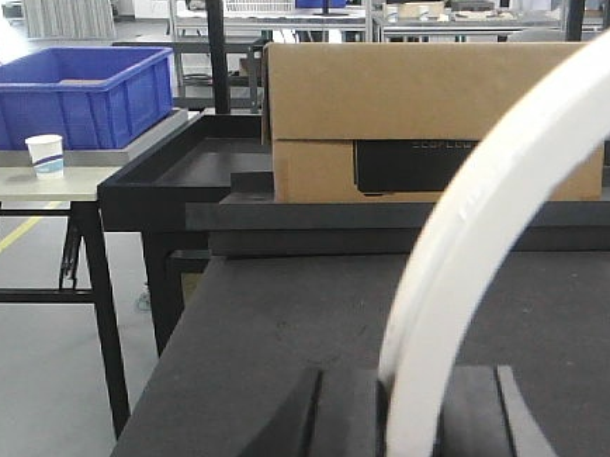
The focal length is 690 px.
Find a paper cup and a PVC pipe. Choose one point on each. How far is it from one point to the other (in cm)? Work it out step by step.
Paper cup: at (44, 156), depth: about 136.5 cm
PVC pipe: at (523, 148), depth: about 8.5 cm
Difference in the image plane: about 71.0 cm
Depth difference = 136.5 - 8.5 = 128.0 cm
Total distance = sqrt(difference in the image plane^2 + depth difference^2) = sqrt(71.0^2 + 128.0^2) = 146.4 cm
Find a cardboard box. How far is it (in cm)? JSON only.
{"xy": [439, 106], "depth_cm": 91.8}
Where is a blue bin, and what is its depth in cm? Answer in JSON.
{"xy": [66, 92], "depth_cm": 142.4}
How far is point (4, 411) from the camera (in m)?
1.778
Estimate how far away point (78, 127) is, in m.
1.447
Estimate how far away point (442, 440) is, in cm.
8.9
